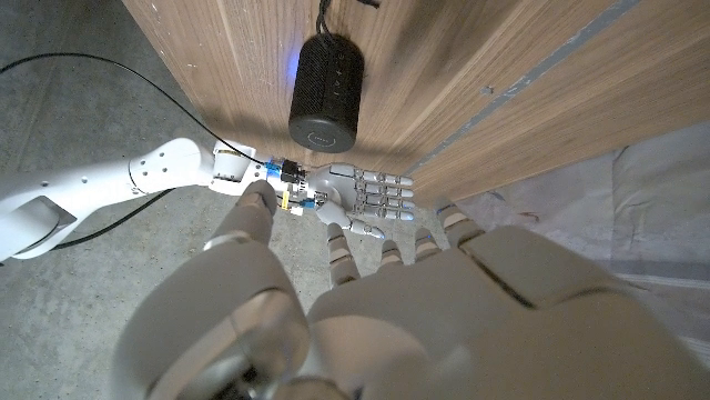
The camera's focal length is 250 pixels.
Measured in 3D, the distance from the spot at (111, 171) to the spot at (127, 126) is 59.9 cm.
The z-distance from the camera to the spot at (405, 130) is 44.0 cm.
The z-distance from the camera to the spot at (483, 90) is 32.3 cm.
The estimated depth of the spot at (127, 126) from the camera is 81.2 cm.
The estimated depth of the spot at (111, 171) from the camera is 38.1 cm.
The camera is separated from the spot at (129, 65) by 85.0 cm.
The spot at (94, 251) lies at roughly 69.2 cm from the camera.
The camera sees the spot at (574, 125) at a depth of 36.8 cm.
